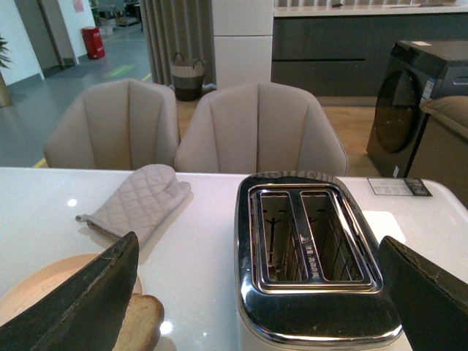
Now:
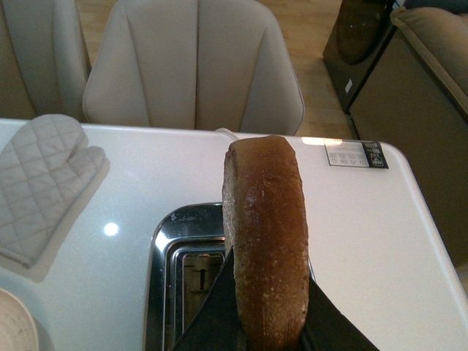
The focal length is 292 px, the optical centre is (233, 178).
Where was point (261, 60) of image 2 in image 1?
[307, 126]
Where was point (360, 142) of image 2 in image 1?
[402, 179]
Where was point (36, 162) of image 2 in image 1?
[144, 189]
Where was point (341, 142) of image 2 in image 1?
[383, 179]
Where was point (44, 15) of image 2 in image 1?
[155, 109]
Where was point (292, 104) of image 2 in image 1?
[336, 155]
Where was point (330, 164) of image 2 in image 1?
[376, 193]
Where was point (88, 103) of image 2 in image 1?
[178, 159]
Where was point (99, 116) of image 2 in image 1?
[185, 169]
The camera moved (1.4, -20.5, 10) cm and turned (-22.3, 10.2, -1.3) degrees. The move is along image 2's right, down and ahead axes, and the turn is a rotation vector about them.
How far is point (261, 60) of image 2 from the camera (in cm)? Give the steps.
Same point in image 1: (307, 126)
Lens distortion: small
With the camera's turn undone = (307, 126) rotated by (22.3, -10.2, 1.3) degrees = (263, -2)
Disparity in y = -2 - 60 = -62 px
Pixels from centre = -2 - 178 = -180 px
Depth = (focal length × move down - pixels from centre × move ahead) / disparity = (292 × (-20.5) - (-180) × 10) / (-62) = (-5986 - (-1800)) / (-62) = -4186 / (-62) = 67.5 cm
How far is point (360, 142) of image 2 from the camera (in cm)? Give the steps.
Same point in image 1: (402, 179)
Lens distortion: small
With the camera's turn undone = (402, 179) rotated by (22.3, -10.2, 1.3) degrees = (349, 68)
Disparity in y = 68 - 142 = -74 px
Pixels from centre = 68 - 178 = -110 px
Depth = (focal length × move down - pixels from centre × move ahead) / disparity = (292 × (-20.5) - (-110) × 10) / (-74) = (-5986 - (-1100)) / (-74) = -4886 / (-74) = 66.0 cm
